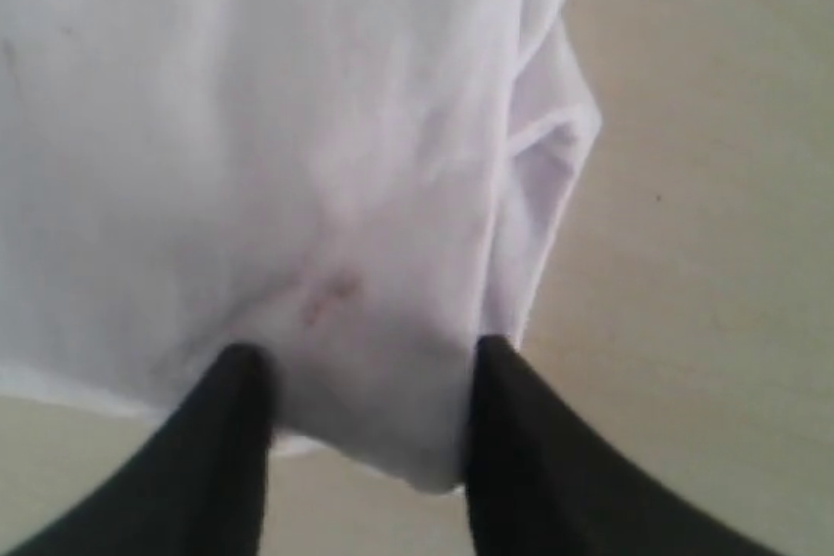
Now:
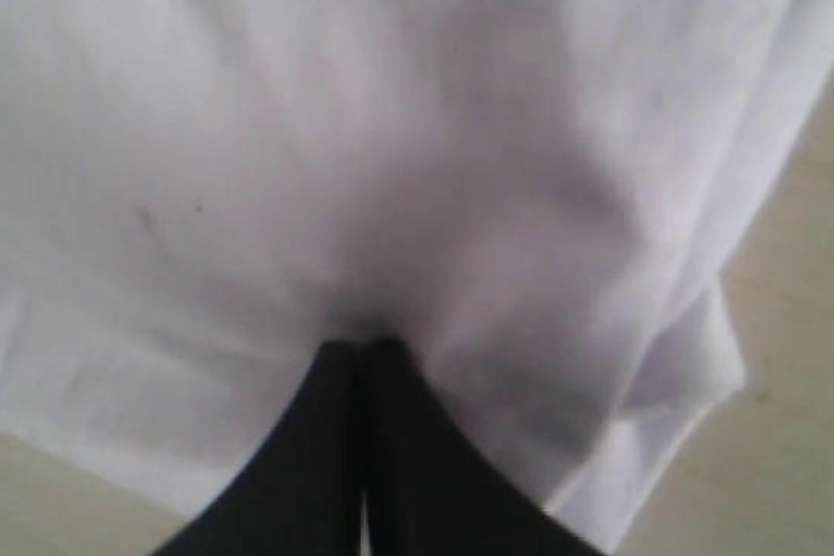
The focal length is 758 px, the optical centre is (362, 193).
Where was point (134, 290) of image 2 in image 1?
out of view
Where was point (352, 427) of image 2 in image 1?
on the gripper
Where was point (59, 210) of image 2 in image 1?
out of view
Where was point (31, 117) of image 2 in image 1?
out of view
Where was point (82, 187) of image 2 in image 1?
out of view
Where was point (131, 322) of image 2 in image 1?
out of view
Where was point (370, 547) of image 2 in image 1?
on the gripper
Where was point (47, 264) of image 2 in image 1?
out of view
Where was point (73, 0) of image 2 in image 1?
out of view
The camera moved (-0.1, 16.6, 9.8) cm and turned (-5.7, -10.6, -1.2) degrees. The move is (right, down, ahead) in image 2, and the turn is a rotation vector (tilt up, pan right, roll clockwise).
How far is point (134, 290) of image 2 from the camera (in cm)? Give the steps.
Same point in image 1: out of view, so can't triangulate
Estimated depth ≈ 13.6 cm
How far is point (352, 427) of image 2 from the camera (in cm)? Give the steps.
Same point in image 1: it moves with the camera, so can't triangulate
Estimated depth ≈ 9.2 cm
